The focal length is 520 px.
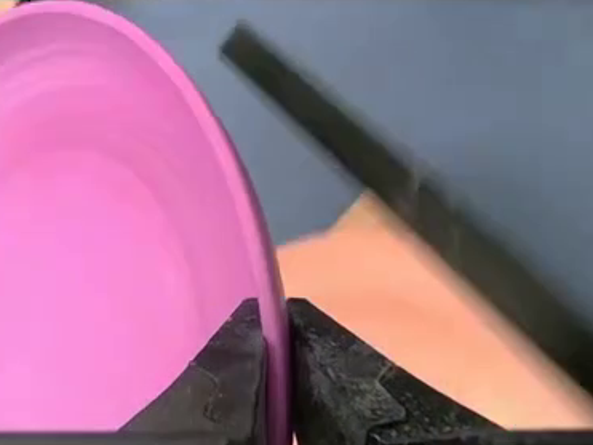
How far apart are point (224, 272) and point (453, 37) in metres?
0.22

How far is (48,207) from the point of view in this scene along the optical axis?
17.6 centimetres

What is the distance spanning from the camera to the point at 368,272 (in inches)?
9.92

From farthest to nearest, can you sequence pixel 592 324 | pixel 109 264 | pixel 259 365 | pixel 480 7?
pixel 480 7 > pixel 592 324 > pixel 109 264 > pixel 259 365

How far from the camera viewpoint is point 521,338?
0.22m

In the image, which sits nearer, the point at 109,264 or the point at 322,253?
the point at 109,264

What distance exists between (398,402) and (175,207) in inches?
3.77

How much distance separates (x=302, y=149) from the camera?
0.33 meters

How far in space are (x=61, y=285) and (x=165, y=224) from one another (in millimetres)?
57

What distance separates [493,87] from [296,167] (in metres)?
0.12

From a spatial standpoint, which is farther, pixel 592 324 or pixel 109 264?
pixel 592 324

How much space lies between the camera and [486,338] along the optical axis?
0.22 m

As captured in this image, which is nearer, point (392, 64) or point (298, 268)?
point (298, 268)

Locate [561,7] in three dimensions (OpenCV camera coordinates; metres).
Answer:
(0.127, -0.104, 0.266)

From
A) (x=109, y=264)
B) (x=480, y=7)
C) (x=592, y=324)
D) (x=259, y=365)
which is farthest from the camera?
(x=480, y=7)

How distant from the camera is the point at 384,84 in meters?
0.31

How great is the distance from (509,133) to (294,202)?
12.7cm

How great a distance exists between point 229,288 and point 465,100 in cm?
20.6

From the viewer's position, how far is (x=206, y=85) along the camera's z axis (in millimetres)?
390

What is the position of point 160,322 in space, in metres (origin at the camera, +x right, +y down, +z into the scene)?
(-0.040, 0.030, 0.150)

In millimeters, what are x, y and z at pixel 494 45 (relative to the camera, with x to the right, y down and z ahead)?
(101, -91, 280)

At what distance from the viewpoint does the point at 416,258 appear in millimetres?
243

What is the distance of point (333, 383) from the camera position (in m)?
0.07
